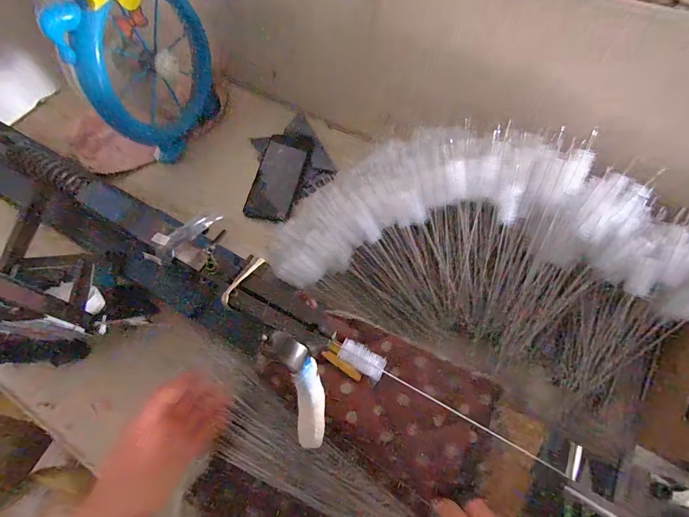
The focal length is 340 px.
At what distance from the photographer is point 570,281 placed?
409 millimetres

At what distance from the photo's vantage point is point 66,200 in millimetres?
491

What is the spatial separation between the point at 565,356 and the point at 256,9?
0.69 metres

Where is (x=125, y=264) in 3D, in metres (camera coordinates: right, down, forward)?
(-0.276, 0.007, 0.415)

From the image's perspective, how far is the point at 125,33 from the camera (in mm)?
452

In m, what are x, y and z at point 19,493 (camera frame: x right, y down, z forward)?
(-0.465, 0.336, 0.471)

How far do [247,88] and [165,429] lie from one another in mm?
560

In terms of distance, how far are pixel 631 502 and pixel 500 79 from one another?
453mm

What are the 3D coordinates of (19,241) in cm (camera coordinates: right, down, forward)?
(-44.1, -2.3, 44.0)

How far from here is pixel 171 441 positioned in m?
0.33

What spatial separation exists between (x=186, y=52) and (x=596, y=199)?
2.057 ft

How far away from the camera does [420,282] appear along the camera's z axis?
43.7 centimetres

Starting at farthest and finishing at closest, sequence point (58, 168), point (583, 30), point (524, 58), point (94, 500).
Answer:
point (58, 168)
point (524, 58)
point (583, 30)
point (94, 500)

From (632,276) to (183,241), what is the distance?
0.48 m

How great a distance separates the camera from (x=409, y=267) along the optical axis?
433 millimetres

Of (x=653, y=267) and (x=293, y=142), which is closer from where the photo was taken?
(x=653, y=267)

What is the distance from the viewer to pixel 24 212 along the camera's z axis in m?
0.44

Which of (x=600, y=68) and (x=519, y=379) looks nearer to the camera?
(x=600, y=68)

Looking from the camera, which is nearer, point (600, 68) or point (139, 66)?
point (600, 68)

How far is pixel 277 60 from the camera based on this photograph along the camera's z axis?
1.967 feet

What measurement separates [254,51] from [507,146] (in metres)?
0.47

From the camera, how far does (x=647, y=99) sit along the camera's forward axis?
39.1cm

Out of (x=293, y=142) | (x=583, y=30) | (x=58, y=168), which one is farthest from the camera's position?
(x=293, y=142)
